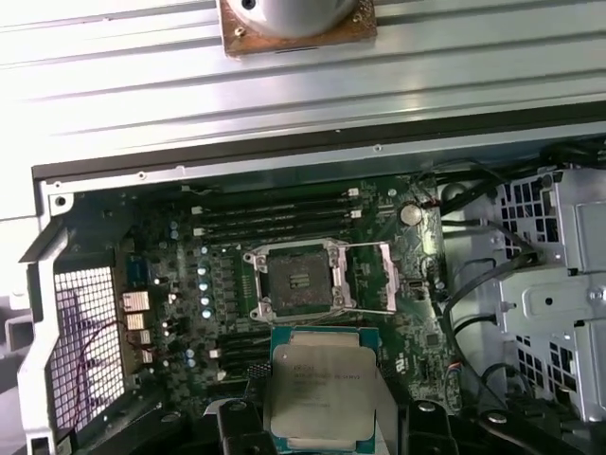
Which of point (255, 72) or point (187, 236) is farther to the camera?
point (255, 72)

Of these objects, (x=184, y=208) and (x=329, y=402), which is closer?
(x=329, y=402)

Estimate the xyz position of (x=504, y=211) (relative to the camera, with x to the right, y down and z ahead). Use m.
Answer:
(0.198, -0.019, 0.365)

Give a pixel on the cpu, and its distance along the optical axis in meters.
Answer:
(322,389), 0.153 meters

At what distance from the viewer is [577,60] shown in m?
0.384

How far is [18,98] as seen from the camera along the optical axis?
39.1cm

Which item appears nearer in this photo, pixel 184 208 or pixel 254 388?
pixel 254 388

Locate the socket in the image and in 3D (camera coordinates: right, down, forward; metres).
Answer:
[295, 279], at (-0.005, 0.046, 0.363)

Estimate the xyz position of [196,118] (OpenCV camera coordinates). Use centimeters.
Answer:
(-10.9, -11.8, 38.9)

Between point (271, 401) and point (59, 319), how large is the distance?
0.532 feet

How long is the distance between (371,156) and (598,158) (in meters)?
0.187

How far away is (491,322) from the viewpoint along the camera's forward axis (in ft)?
1.231

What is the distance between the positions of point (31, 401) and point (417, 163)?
1.028 feet

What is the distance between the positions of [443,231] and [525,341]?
5.01 inches

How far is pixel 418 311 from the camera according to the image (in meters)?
0.364

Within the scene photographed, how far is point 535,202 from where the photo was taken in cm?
31.5

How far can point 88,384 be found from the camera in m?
0.273

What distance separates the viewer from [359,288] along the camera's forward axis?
364mm

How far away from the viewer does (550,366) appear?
31.7 centimetres
